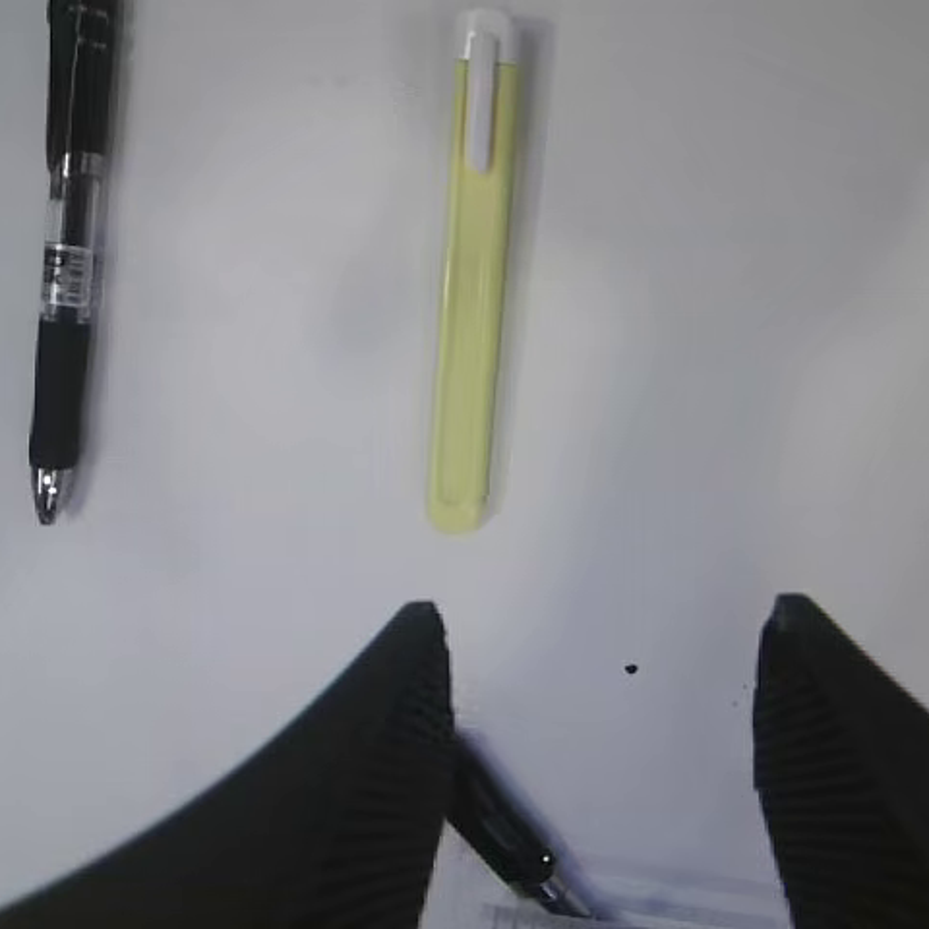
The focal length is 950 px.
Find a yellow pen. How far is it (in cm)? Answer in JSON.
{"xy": [482, 117], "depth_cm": 23.4}
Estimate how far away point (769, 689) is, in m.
0.110
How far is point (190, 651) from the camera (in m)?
0.263
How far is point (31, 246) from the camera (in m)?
0.252
